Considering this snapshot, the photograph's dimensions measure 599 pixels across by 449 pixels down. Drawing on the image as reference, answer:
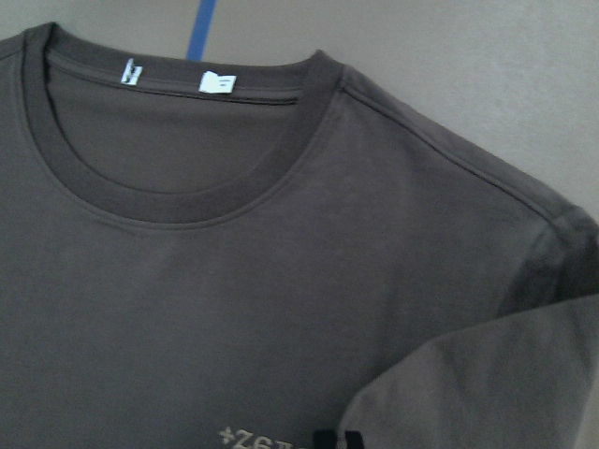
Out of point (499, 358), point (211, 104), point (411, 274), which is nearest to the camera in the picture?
point (499, 358)

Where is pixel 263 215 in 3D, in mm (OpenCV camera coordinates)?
(-20, -4, 237)

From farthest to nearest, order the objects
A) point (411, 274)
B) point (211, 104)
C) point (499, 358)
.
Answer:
1. point (211, 104)
2. point (411, 274)
3. point (499, 358)

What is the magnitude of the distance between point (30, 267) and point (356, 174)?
0.19m

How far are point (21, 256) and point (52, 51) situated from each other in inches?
5.10

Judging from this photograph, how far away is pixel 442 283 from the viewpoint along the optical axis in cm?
22.1

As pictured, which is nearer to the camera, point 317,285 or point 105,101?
point 317,285

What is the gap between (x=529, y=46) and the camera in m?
0.24

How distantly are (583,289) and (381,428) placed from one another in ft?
0.39

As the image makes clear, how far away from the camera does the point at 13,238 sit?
254mm

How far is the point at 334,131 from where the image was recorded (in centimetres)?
24.1

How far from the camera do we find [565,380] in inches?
7.57

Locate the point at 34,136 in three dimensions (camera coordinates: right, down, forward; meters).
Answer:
(-0.163, -0.053, 0.264)

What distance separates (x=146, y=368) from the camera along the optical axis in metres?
0.23

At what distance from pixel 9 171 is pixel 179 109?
0.11 m

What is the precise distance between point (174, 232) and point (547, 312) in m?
0.19

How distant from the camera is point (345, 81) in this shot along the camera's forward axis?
244 millimetres

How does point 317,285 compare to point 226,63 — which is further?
point 226,63

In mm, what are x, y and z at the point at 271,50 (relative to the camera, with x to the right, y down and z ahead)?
(-17, -102, 254)

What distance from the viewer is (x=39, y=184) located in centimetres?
25.8

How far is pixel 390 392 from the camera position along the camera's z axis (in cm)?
20.1

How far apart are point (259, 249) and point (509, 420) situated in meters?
0.14
